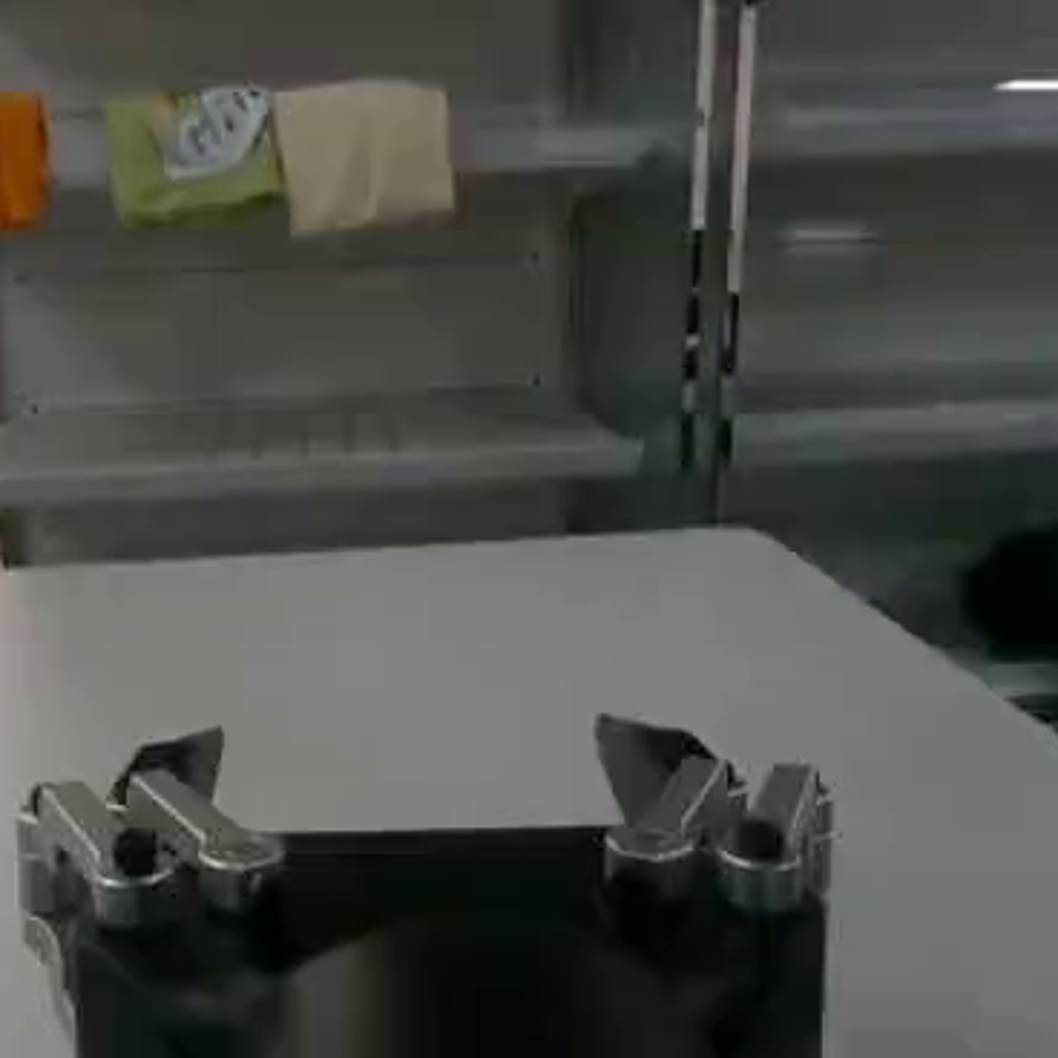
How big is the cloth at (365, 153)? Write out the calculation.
True size ≈ 18.3 cm
Opposite edges: (283, 163), (446, 145)
Size in pixels = √((446 - 283)² + (163 - 145)²) = 164 px
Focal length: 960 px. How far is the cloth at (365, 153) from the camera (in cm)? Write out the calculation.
Depth = focal length × true size / size in pixels = 960 × 18.3 / 164 = 107.1 cm
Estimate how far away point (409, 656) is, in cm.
47.5
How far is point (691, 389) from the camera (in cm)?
106.1
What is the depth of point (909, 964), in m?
0.266
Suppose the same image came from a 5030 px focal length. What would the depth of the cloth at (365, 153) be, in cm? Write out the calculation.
Depth = focal length × true size / size in pixels = 5030 × 18.3 / 164 = 561.3 cm
